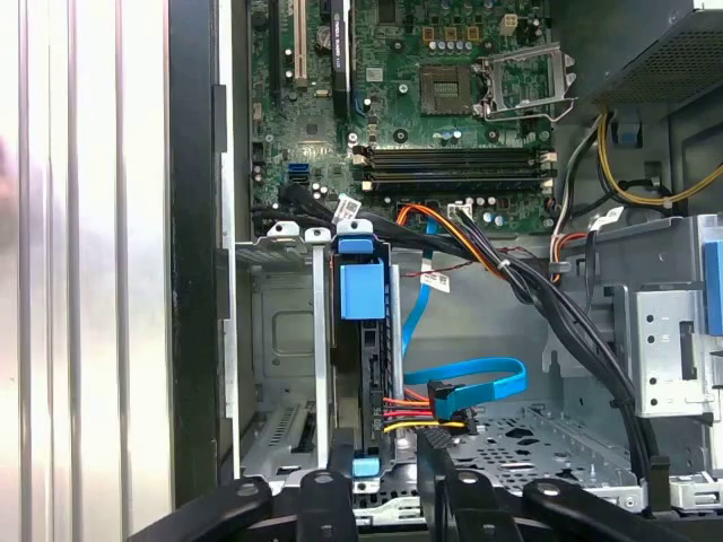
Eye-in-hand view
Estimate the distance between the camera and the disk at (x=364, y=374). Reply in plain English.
21.9 centimeters, roughly.
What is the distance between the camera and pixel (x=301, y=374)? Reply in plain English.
36.5 centimeters from the camera.
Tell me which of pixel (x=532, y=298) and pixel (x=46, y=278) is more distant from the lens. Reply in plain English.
Pixel (x=46, y=278).
